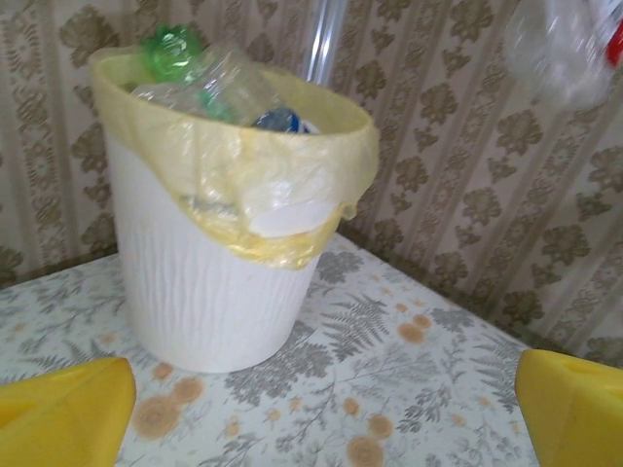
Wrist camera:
Input: How far is point (20, 125) from me, looking through this camera?
A) 10.0 inches
B) 16.7 inches
Output: B
Input: Work out how far the bin at (208, 282) is from the camera's viewpoint.
A) 13.9 inches
B) 8.6 inches
C) 3.3 inches
D) 5.4 inches
Output: A
Input: How far is point (106, 28) from me, looking through this camera?
A) 17.6 inches
B) 3.7 inches
C) 38.6 inches
D) 8.1 inches
Output: A
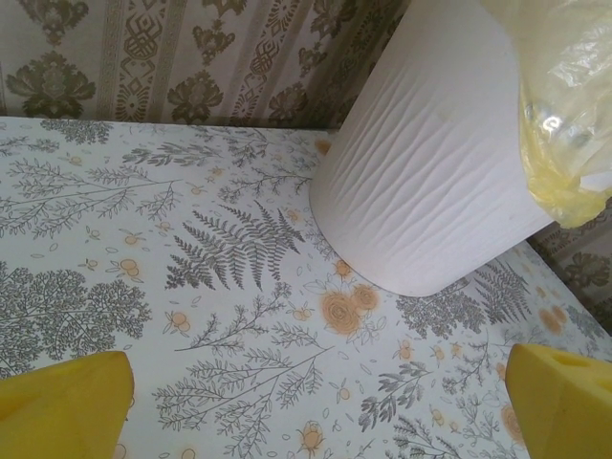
Input: How far is the yellow liner at (564, 115) from me, looking through this camera?
A) 9.3 inches
B) 5.8 inches
Output: A
Input: Work out how far point (335, 120) is from the camera's viewpoint.
A) 46.5 inches
B) 24.5 inches
C) 12.9 inches
Output: B
Input: How far is the bin at (429, 172) from me, looking through this camera?
A) 3.4 inches
B) 12.1 inches
C) 6.4 inches
Output: B
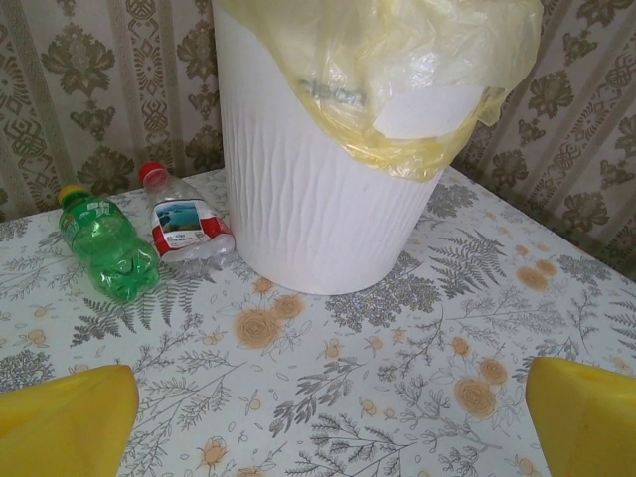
Input: How far is the yellow liner at (397, 119) from me, looking through this camera?
A) 2.3 inches
B) 10.6 inches
C) 5.0 inches
Output: B
Input: Work out how far point (617, 32) is from the camera's viewpoint.
A) 20.4 inches
B) 9.3 inches
Output: A
Input: How far is point (239, 216) from me, looking through this camera?
A) 15.9 inches
B) 30.9 inches
Output: A
